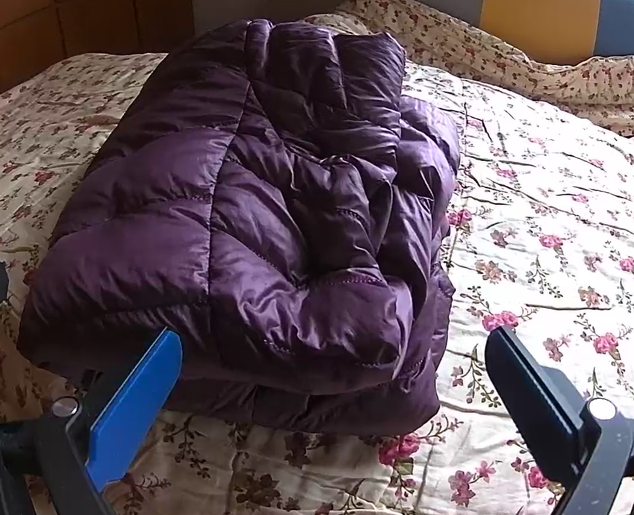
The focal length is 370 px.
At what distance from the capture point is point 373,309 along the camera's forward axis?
0.140 m

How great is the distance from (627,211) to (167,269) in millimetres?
508

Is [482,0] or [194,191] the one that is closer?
[194,191]

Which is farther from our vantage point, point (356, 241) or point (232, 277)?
point (356, 241)

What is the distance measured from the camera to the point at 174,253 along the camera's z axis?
0.493 feet

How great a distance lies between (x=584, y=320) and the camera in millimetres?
252

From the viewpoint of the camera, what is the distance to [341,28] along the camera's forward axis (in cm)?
87.6

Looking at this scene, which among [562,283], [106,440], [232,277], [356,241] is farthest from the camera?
[562,283]

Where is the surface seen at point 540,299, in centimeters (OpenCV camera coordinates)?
(18.4, 3.7, 27.1)

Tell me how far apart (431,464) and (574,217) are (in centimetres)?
32.0

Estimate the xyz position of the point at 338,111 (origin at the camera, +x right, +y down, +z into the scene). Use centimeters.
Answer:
(1.3, -9.0, 22.2)

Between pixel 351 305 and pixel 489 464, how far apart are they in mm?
140

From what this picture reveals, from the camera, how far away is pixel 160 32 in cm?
142.9

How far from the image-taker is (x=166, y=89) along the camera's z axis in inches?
9.74

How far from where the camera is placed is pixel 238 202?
17.1 centimetres

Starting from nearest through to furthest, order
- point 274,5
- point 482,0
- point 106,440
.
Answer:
point 106,440, point 482,0, point 274,5

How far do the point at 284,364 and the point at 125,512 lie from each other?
0.517 feet

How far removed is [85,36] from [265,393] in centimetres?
151.3

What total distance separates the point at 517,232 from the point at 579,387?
16.6 cm

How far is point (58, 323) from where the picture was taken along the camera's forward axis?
0.144m

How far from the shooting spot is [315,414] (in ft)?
0.582

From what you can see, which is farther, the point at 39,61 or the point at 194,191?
the point at 39,61

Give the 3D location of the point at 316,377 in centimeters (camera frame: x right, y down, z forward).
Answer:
(0.0, 4.5, 13.6)
